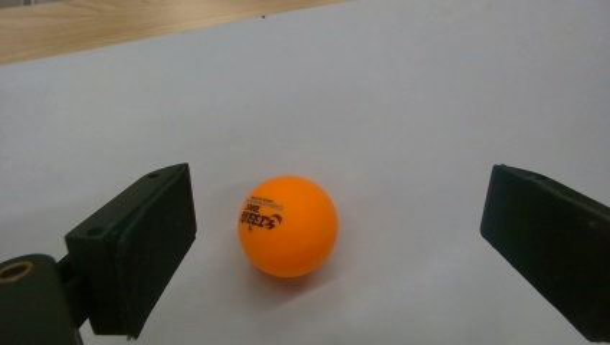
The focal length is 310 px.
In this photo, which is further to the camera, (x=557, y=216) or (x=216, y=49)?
(x=216, y=49)

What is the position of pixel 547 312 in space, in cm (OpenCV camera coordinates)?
(10.8, 6.3, 13.9)

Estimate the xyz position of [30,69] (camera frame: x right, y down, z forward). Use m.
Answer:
(-0.166, -0.062, 0.188)

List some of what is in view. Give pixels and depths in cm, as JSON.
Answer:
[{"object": "orange ball", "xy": [288, 224], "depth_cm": 10.9}]

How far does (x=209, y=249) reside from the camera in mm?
139

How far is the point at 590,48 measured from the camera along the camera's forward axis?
0.865ft

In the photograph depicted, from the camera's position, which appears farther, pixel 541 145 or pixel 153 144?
pixel 541 145

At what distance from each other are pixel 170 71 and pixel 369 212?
15.1cm

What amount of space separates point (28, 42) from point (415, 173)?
288 millimetres

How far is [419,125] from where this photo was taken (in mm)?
194

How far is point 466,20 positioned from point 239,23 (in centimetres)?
19.4

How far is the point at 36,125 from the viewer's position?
0.167m

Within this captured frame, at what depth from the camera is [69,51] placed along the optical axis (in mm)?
229

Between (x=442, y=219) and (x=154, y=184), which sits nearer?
(x=154, y=184)

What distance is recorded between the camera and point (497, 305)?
13.8cm

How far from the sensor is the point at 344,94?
20.2cm

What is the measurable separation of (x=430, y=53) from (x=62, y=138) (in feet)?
0.808

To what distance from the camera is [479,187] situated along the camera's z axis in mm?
173
